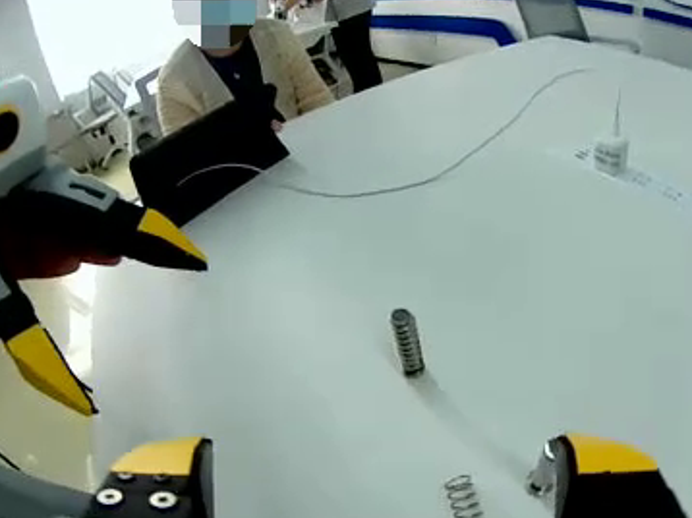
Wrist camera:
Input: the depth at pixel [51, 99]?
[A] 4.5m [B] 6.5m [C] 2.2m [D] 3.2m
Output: D
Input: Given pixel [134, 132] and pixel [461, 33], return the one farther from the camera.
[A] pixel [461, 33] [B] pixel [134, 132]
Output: A
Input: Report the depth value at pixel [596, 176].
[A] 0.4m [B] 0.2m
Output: A
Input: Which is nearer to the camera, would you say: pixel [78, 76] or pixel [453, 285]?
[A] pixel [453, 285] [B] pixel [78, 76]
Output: A
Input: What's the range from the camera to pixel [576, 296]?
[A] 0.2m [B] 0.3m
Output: B
